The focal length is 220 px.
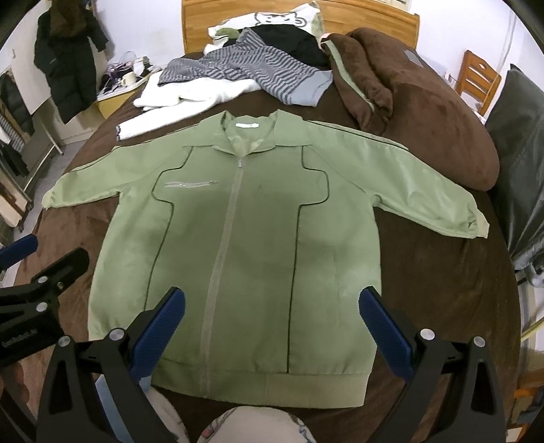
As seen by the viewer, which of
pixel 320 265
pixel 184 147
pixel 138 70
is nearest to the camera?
pixel 320 265

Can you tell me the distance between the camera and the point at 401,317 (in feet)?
0.245

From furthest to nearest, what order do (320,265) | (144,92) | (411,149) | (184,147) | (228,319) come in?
(144,92) > (184,147) > (411,149) > (320,265) > (228,319)

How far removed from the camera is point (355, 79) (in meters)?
0.572

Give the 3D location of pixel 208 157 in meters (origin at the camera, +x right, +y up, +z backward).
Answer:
(-0.149, 0.152, -0.482)

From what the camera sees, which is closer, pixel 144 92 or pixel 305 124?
pixel 305 124

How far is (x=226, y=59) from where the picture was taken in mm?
792

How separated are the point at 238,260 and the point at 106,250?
10.93 inches

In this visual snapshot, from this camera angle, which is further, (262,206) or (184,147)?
(184,147)

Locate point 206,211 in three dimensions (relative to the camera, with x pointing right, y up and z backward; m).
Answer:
(-0.125, 0.020, -0.402)

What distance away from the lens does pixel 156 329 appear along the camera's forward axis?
0.240 feet

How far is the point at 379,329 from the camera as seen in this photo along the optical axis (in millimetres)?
81

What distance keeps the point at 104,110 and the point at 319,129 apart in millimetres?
1757

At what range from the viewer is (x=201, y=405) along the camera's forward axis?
22.1 cm

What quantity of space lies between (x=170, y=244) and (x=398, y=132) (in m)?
0.527

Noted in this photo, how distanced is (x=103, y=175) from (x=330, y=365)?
0.668 meters

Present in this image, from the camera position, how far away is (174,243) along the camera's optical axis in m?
0.361

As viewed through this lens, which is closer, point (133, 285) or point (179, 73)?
point (133, 285)

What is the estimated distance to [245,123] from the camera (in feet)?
1.803

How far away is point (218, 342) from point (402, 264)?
33.9cm

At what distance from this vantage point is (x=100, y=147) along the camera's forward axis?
0.530 metres

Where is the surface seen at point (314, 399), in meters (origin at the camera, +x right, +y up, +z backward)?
(0.061, -0.253, -0.226)

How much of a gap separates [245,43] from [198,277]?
1051 mm
